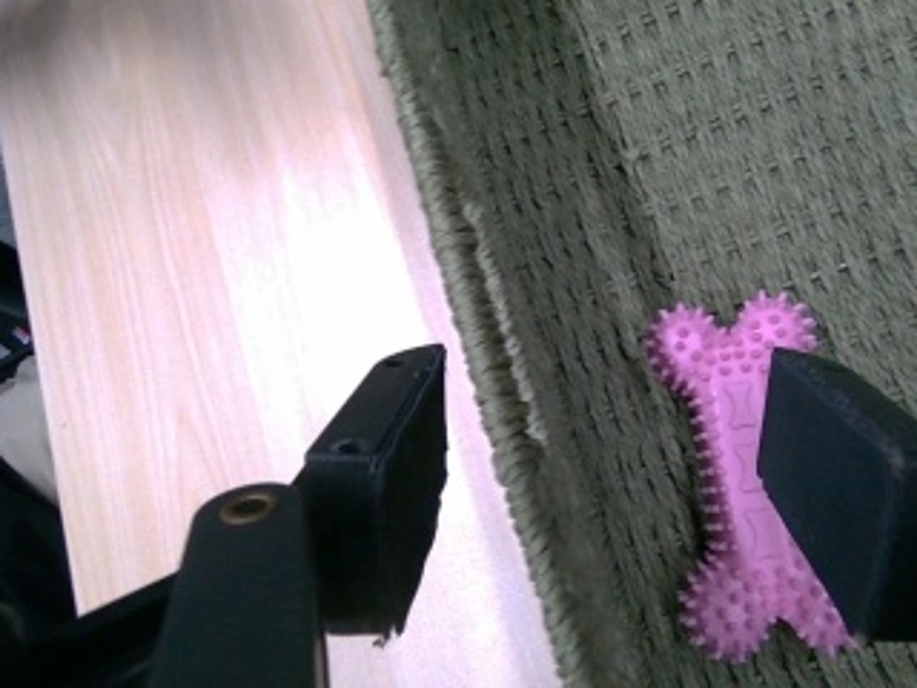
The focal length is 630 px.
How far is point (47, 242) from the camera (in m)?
0.314
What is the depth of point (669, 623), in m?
0.220
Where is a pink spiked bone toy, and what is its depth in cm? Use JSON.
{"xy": [752, 580], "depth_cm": 19.1}
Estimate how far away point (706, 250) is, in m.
0.243
